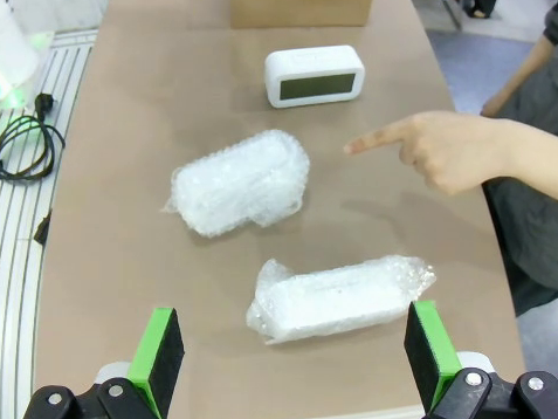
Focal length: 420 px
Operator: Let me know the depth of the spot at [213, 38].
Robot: About 0.675 metres.
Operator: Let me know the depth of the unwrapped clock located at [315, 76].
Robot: About 0.563 metres.
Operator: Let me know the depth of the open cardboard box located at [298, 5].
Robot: About 0.654 metres.
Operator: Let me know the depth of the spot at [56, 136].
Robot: About 0.727 metres.
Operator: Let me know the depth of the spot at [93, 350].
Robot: About 0.445 metres.
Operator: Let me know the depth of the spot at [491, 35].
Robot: About 2.093 metres.
